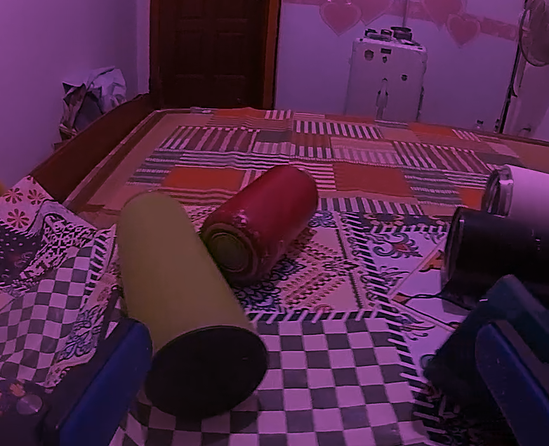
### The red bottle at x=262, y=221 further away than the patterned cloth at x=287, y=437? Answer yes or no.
Yes

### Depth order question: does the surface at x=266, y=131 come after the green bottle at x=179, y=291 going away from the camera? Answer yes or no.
Yes

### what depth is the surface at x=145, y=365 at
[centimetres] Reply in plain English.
The distance from the camera to the surface at x=145, y=365 is 10.9 cm.

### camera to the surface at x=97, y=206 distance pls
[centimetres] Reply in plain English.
The depth of the surface at x=97, y=206 is 75.9 cm.

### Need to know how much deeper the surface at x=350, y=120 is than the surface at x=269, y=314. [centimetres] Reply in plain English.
The range offset of the surface at x=350, y=120 beyond the surface at x=269, y=314 is 107.1 cm.

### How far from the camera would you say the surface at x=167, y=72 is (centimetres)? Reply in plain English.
From where the picture was taken, the surface at x=167, y=72 is about 268.6 cm away.

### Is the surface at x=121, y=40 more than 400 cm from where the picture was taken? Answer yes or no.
No

